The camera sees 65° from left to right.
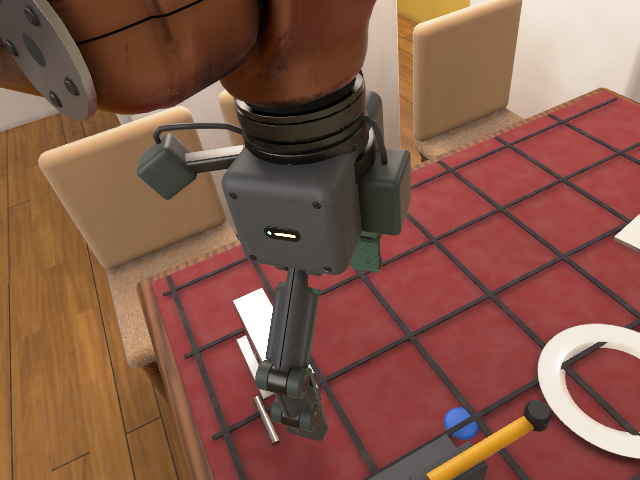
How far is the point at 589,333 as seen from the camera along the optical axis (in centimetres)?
95.5

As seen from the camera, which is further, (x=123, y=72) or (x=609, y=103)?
(x=609, y=103)

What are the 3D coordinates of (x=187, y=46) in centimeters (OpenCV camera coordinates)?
(-4.0, -5.8, 14.9)

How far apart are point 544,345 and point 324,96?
0.891 m

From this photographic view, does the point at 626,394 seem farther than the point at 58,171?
No

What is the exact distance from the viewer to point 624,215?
3.864 ft

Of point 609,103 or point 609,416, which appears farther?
point 609,103

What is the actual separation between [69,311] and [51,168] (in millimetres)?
1107

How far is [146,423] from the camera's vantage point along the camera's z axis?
1.803 m

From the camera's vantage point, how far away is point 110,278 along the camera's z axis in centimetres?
162.4

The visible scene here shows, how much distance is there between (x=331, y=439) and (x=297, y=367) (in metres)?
0.675

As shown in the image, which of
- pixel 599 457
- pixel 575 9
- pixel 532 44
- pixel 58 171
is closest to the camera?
pixel 599 457

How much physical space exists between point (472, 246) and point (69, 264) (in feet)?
6.825

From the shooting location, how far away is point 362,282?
3.723 feet

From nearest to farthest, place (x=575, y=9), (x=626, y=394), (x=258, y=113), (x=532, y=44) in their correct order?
(x=258, y=113)
(x=626, y=394)
(x=575, y=9)
(x=532, y=44)

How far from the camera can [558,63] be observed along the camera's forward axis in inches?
85.60

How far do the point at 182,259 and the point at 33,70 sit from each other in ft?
5.013

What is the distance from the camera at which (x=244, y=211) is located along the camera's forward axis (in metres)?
0.242

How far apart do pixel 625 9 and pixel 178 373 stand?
1.947 m

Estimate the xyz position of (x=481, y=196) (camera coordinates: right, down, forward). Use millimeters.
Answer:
(416, -112, 1290)

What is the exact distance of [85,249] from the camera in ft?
8.395

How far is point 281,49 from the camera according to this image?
0.593ft

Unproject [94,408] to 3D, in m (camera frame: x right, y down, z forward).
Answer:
(-0.846, 0.632, 1.877)
